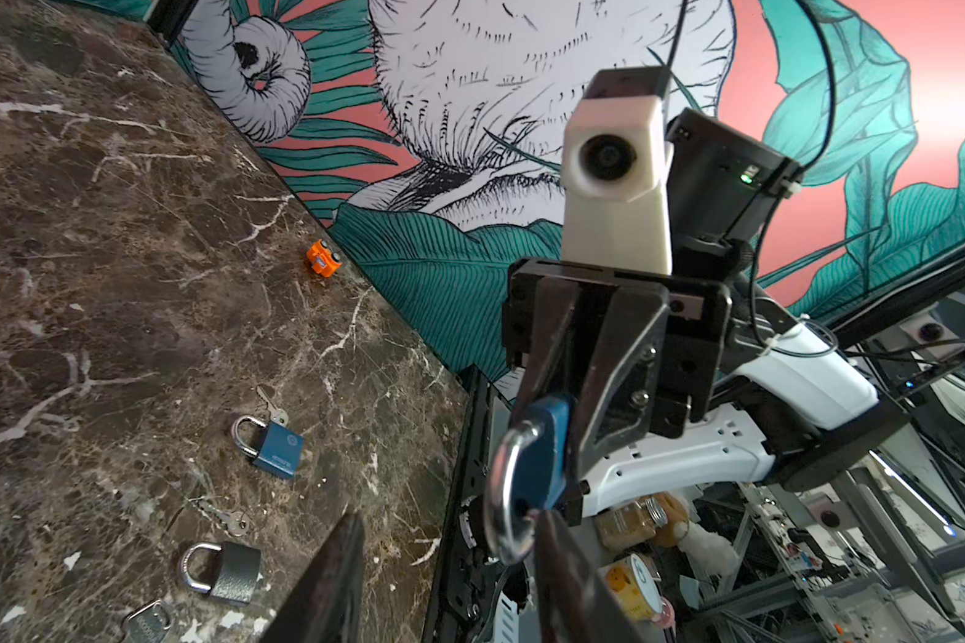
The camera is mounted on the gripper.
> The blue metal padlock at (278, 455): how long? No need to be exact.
around 6 cm
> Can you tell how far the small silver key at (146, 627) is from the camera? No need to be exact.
around 24 cm
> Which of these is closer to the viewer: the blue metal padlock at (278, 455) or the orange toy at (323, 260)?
the blue metal padlock
